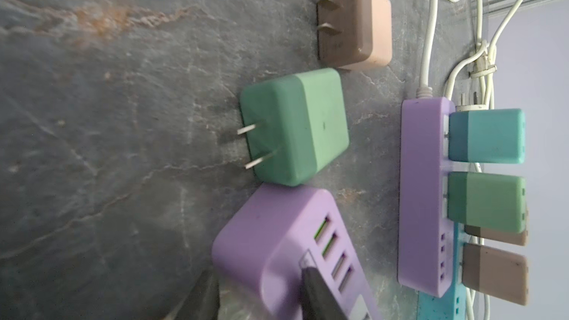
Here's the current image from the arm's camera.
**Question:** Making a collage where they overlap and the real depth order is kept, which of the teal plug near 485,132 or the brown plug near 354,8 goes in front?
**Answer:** the brown plug

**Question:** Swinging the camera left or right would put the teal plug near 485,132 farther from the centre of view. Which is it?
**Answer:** left

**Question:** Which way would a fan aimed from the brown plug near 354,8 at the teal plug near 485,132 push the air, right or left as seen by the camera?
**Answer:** right

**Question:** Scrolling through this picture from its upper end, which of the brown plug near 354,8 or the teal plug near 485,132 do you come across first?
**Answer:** the brown plug

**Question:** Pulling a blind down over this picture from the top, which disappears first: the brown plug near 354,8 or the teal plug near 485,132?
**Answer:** the brown plug

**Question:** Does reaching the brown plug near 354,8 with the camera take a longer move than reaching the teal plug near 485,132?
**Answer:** no

